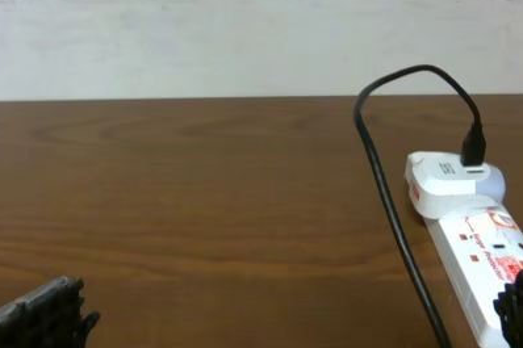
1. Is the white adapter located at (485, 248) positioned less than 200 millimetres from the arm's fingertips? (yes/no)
no
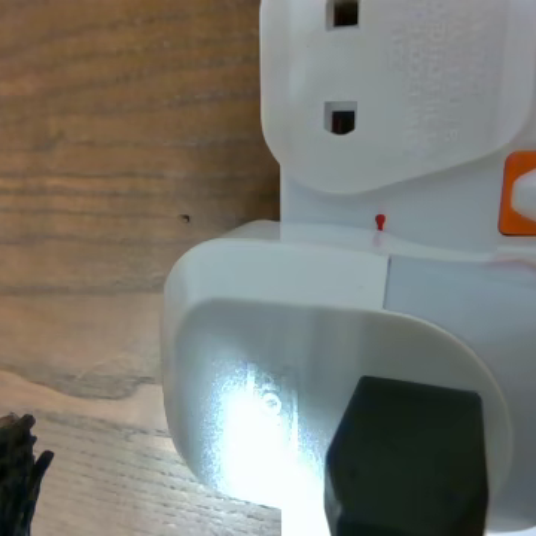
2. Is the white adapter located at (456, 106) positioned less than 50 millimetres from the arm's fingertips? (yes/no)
no
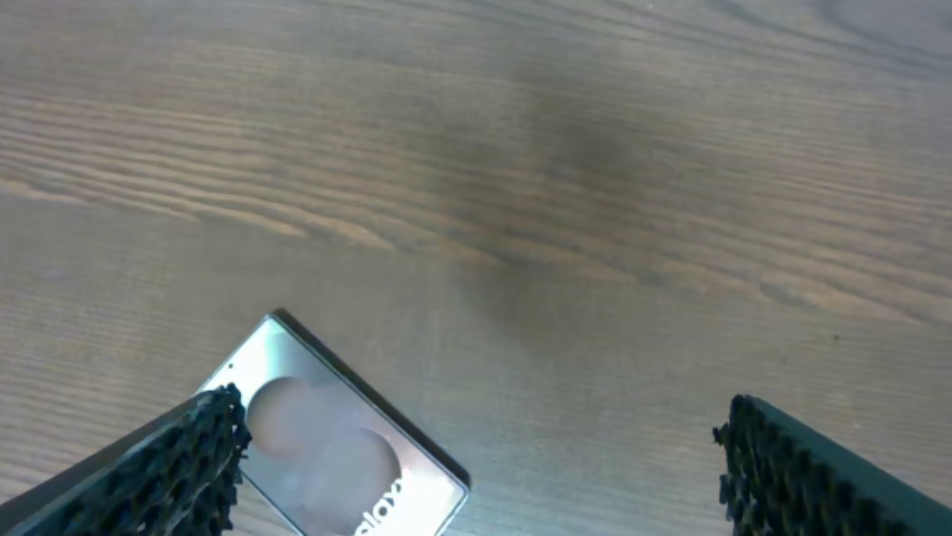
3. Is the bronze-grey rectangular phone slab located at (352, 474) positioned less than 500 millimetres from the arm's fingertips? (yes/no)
yes
